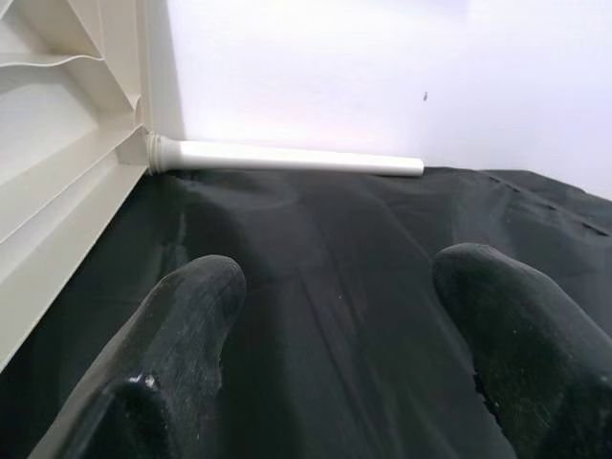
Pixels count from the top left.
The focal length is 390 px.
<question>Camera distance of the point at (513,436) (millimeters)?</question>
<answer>about 71 millimeters</answer>
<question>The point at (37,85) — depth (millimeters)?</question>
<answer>about 282 millimeters</answer>
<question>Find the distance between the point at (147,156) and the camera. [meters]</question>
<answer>about 0.506 meters</answer>
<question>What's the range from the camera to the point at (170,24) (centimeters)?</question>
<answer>about 47.0 centimeters</answer>
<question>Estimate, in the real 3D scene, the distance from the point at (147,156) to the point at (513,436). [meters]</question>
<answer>about 0.516 meters</answer>
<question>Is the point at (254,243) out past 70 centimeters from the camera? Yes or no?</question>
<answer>no</answer>
